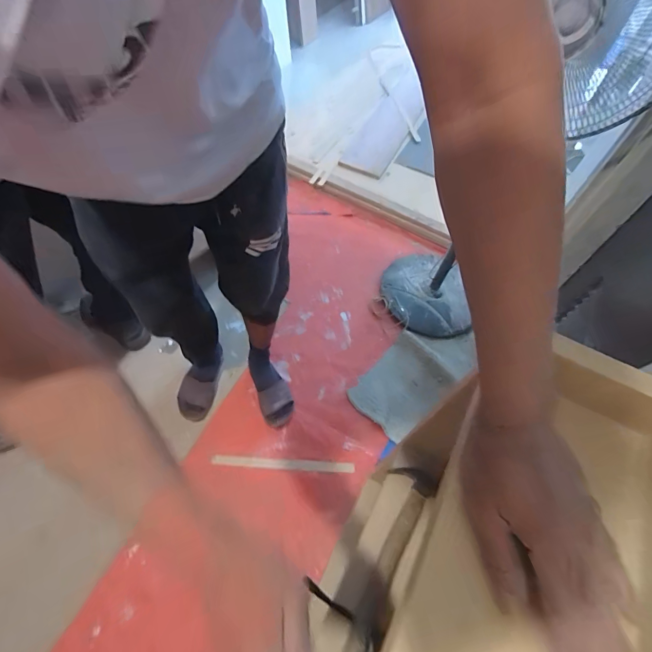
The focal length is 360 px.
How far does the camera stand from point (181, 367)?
1.209m

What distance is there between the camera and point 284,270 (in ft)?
2.701

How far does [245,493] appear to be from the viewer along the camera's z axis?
3.205 ft

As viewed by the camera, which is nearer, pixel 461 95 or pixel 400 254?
pixel 461 95

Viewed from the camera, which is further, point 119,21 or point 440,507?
point 440,507

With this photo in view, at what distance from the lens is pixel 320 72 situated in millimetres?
2122

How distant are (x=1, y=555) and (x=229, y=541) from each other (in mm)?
578

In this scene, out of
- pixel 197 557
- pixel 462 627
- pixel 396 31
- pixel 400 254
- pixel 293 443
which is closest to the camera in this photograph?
pixel 462 627

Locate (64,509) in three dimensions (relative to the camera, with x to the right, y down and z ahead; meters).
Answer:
(-0.724, 0.510, 0.997)

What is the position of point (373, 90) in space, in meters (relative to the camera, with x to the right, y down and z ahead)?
(0.266, -1.317, 2.013)

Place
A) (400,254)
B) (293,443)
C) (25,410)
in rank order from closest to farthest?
(25,410) < (293,443) < (400,254)

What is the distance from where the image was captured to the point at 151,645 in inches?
30.79

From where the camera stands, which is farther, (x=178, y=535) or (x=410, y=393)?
(x=410, y=393)

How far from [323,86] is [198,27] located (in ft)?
7.133

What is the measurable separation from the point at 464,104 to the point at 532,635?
1.084 ft

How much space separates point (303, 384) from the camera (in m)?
1.166

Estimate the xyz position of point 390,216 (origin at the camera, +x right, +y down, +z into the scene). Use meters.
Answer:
(0.267, -0.458, 1.500)

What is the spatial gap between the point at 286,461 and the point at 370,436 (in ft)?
0.829

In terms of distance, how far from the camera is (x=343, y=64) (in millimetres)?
2134

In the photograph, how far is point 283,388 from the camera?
1.125 m

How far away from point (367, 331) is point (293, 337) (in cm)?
26.5

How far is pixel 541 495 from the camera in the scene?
9.22 inches

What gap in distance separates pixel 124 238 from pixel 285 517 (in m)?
0.758
